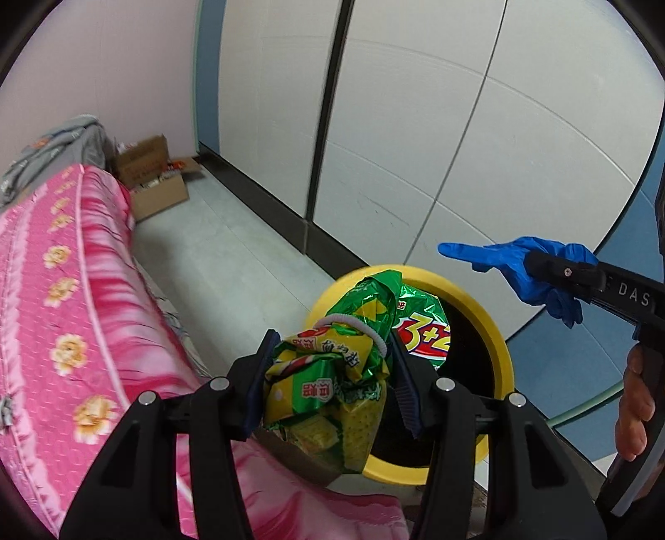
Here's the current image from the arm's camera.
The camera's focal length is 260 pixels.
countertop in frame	no
yellow-rimmed bin pixel	[495, 332]
